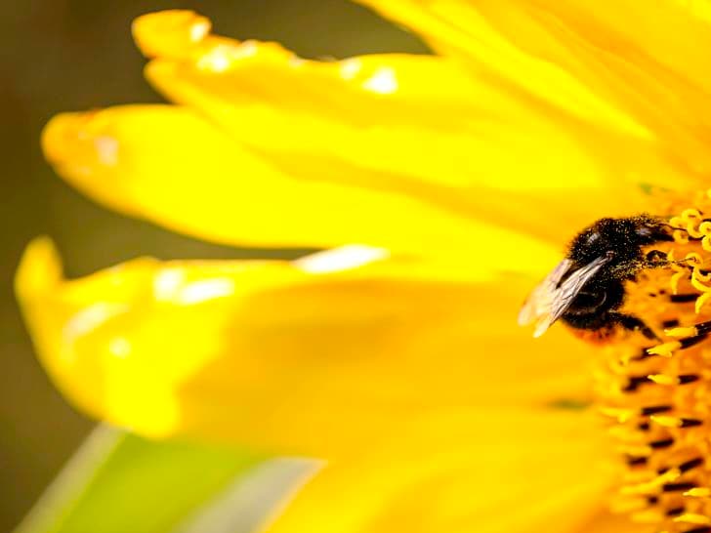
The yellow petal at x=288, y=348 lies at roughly 21.1 centimetres from the camera.
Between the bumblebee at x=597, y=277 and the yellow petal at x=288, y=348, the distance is 3.9 centimetres.
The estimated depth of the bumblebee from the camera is 18.8 centimetres.
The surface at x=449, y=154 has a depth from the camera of 19.7 centimetres.
